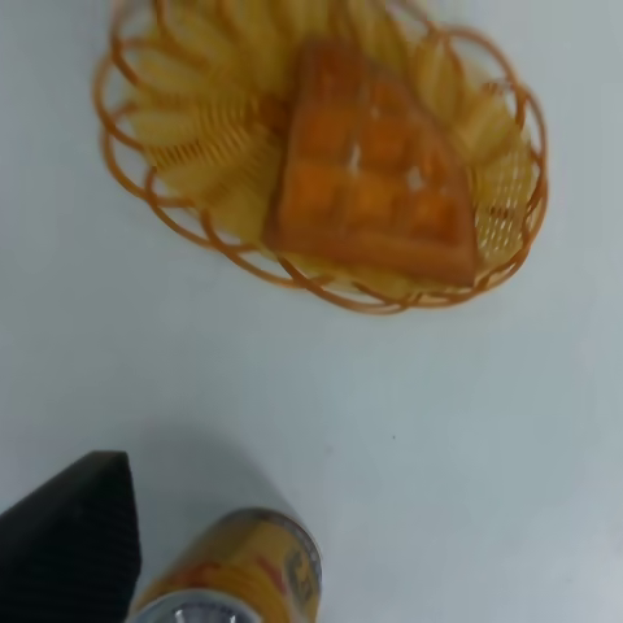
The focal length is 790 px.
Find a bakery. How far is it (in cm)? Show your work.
Location: (367, 169)
Endpoints: (288, 142), (467, 182)
Apparent span = sqrt((467 - 288)**2 + (182 - 142)**2) = 183 px
Real span ~ 7.5 cm
Depth = focal length * real span / apparent span = 790 * 7.5 / 183 = 32.4 cm
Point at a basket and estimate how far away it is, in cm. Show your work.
Location: (160, 123)
Endpoints: (104, 157), (545, 157)
Apparent span = 545 - 104 = 441 px
Real span ~ 19.2 cm
Depth = focal length * real span / apparent span = 790 * 19.2 / 441 = 34.4 cm
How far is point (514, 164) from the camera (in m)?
0.344
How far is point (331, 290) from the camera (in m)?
0.351
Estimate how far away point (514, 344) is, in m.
0.352
